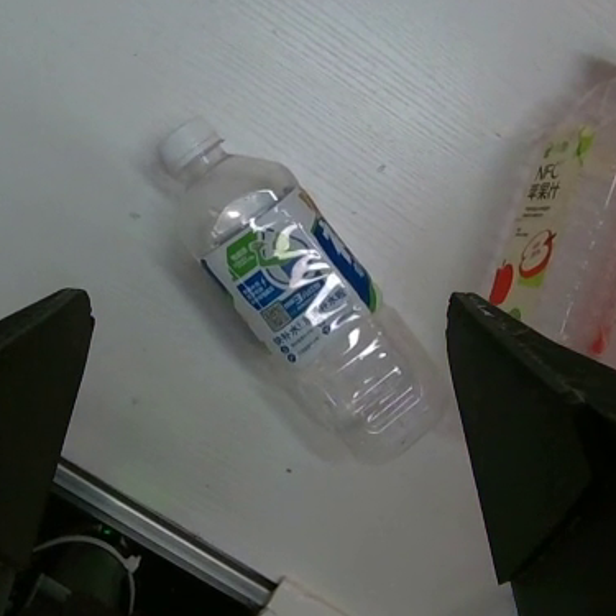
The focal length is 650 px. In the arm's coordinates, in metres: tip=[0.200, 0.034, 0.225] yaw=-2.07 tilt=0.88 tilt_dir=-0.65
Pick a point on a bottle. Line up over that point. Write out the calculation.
Bottle: pixel (252, 225)
Going straight down, the gripper lands at: (222, 264)
Error right in the image ≈ 0.014 m
Error up in the image ≈ 0.018 m
Image right, in the arm's axes = (cos(yaw), sin(yaw)) = (cos(-2.07), sin(-2.07)) = (-0.479, -0.878)
Image up, in the arm's axes = (-sin(yaw), cos(yaw)) = (0.878, -0.479)
Move = error right · image right + error up · image up = 0.014 · (-0.479, -0.878) + 0.018 · (0.878, -0.479) = (0.009, -0.021) m
New position = tip + move = (0.200, 0.034) + (0.009, -0.021) = (0.209, 0.013) m
Length of the move = √(0.009² + (-0.021)²) = 0.023 m
Already lined up (within 0.02 m)? 0.023 ≥ 0.02, so no
